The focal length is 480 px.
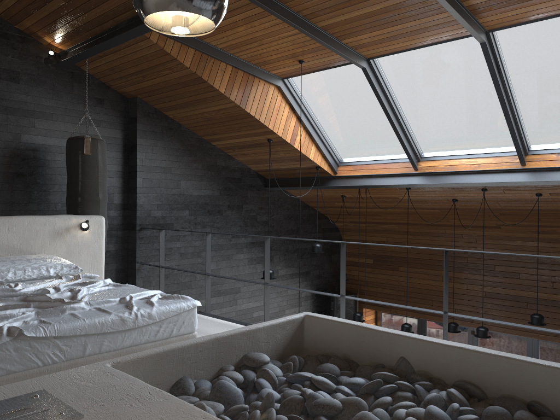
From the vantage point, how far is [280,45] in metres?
5.29

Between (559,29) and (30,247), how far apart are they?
16.5ft

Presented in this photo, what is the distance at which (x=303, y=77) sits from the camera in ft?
20.6

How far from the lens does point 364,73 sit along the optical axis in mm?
5466

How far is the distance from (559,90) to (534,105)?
11.6 inches

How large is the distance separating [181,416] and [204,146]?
597 centimetres

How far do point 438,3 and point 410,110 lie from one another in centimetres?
185

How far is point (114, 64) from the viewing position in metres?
5.67

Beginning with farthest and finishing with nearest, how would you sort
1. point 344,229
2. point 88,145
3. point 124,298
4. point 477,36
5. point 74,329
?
point 344,229 → point 88,145 → point 477,36 → point 124,298 → point 74,329

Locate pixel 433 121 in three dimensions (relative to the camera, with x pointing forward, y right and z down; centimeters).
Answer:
(585, 186, -105)

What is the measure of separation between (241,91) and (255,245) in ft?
9.62

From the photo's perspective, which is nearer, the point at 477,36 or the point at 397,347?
the point at 397,347

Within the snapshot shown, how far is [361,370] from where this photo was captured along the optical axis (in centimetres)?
240

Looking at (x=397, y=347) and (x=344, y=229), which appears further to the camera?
(x=344, y=229)

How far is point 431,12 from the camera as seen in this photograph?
14.2 ft

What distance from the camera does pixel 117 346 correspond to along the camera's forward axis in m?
2.61

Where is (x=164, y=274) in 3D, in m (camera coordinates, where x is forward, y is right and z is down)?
(6.70, -1.59, 0.91)

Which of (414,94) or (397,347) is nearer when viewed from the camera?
(397,347)

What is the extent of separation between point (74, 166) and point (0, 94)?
3.85ft

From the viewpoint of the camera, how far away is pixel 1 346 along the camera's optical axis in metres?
2.19

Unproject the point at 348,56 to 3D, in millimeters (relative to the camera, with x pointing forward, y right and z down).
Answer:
(5184, 728, -1635)

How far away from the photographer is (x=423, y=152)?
6.35 meters

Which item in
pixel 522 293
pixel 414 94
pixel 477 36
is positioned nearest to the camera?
pixel 477 36
